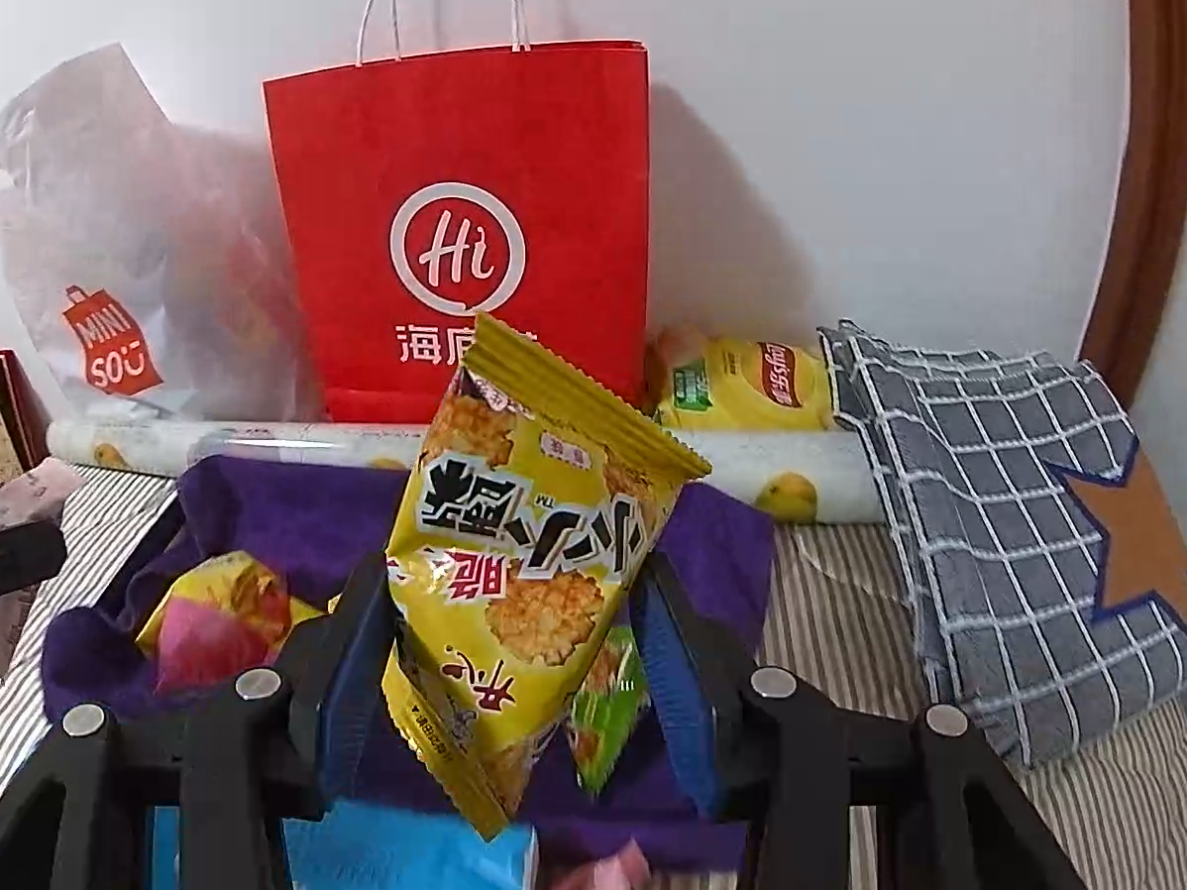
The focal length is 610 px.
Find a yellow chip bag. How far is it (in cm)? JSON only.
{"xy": [542, 491], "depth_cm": 9.9}
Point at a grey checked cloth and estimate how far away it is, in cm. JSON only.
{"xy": [999, 557], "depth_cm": 25.7}
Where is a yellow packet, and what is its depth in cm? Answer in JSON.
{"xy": [707, 383], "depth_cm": 41.5}
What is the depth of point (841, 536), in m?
0.345
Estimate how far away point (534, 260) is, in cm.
34.7
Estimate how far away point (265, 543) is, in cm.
36.0
